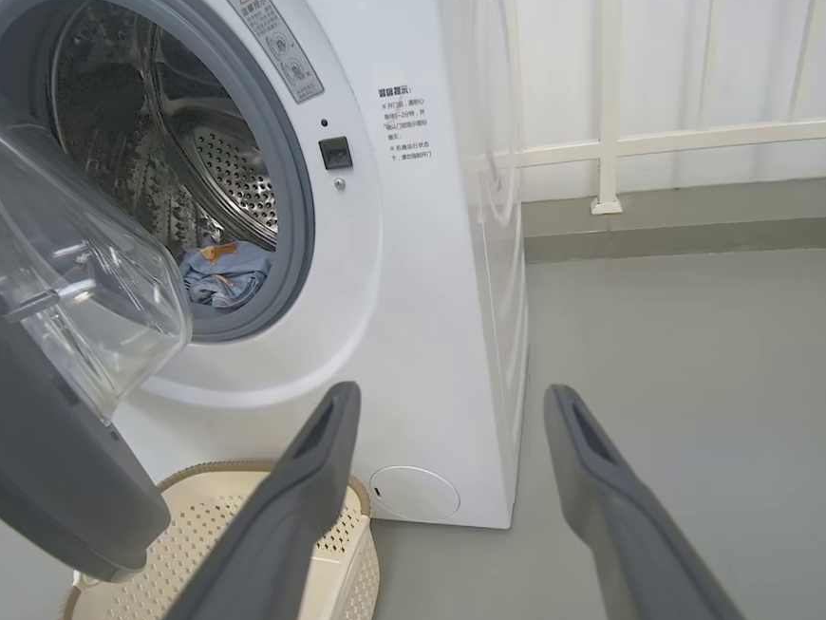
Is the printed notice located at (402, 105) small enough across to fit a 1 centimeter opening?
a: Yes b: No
b
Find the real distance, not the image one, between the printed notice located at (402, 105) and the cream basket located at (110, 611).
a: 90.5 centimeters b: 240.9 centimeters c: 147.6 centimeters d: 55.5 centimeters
d
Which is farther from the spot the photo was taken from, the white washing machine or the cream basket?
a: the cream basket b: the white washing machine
a
